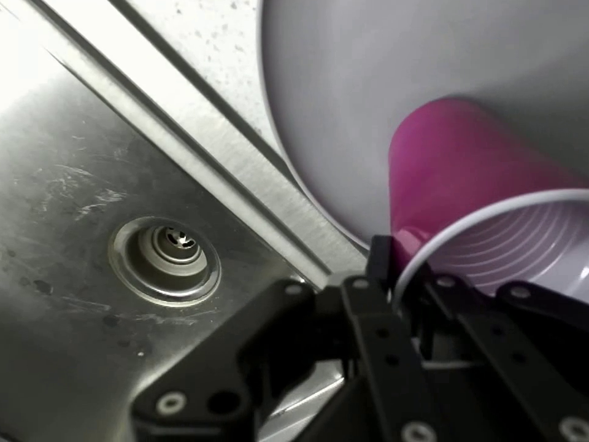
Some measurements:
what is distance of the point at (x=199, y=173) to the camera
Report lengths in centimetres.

26.7

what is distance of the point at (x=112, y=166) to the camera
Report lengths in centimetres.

41.7

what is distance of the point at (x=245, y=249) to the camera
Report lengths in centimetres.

45.4

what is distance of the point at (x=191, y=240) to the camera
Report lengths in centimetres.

51.8

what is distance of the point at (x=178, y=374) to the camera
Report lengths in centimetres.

9.3

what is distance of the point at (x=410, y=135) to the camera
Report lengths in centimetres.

20.7

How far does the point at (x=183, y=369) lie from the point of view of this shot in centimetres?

9.4

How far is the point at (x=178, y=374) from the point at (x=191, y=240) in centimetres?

43.5

